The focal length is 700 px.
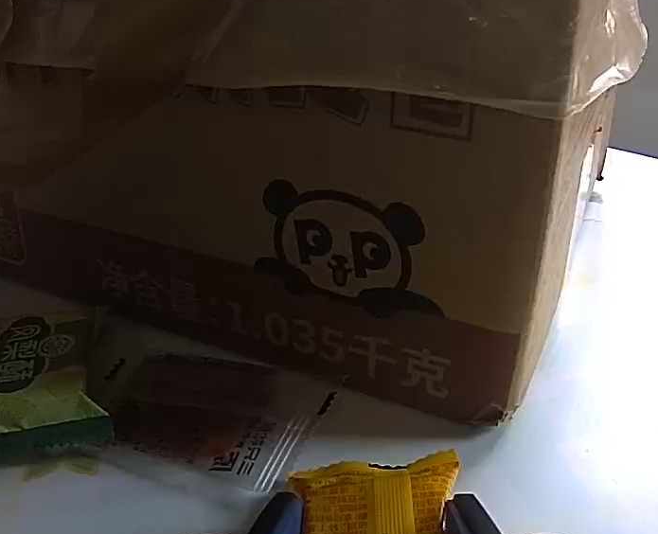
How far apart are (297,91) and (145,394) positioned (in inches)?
4.14

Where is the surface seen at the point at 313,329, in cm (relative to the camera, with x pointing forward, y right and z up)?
(21.0, -0.5, -1.9)

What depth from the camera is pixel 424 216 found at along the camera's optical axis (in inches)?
6.93

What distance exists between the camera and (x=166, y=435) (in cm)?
20.0

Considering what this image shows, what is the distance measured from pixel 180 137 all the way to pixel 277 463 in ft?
0.317

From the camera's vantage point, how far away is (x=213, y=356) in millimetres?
231

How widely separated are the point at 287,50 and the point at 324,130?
2.4cm

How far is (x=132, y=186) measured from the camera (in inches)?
8.65

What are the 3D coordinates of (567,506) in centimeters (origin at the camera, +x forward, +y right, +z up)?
(17.2, 6.3, -6.2)

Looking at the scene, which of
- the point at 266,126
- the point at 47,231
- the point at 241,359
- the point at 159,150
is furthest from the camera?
the point at 47,231

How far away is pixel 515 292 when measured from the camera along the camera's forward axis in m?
0.174

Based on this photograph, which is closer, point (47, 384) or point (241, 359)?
point (47, 384)

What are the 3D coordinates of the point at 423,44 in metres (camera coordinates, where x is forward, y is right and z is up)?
(0.152, 0.021, 0.050)

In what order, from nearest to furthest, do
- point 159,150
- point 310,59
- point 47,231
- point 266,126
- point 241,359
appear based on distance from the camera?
1. point 310,59
2. point 266,126
3. point 159,150
4. point 241,359
5. point 47,231

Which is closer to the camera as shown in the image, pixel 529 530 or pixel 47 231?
pixel 529 530

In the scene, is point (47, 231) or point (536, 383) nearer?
point (536, 383)

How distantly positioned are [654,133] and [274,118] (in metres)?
1.467

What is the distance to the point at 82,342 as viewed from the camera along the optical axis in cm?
21.7

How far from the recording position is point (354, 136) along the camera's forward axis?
0.574 ft

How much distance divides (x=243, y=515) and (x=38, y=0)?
16.4 cm

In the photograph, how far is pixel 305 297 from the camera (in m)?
0.206

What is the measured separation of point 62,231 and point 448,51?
0.529ft

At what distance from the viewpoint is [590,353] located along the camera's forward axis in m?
0.231
